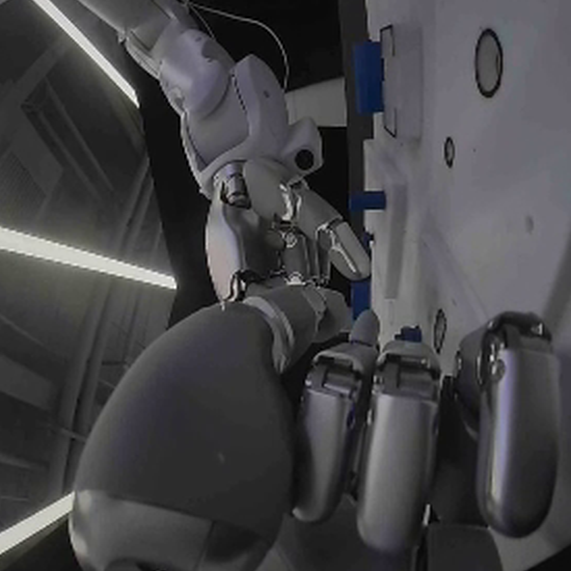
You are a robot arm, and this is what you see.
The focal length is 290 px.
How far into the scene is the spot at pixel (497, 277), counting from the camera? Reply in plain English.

The z-distance from the camera to the spot at pixel (497, 277) is 3.6 inches.

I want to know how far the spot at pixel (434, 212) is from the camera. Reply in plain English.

The image puts the spot at pixel (434, 212) at a depth of 6.2 inches.

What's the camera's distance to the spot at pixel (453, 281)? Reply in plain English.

The z-distance from the camera to the spot at pixel (453, 281) is 5.3 inches.

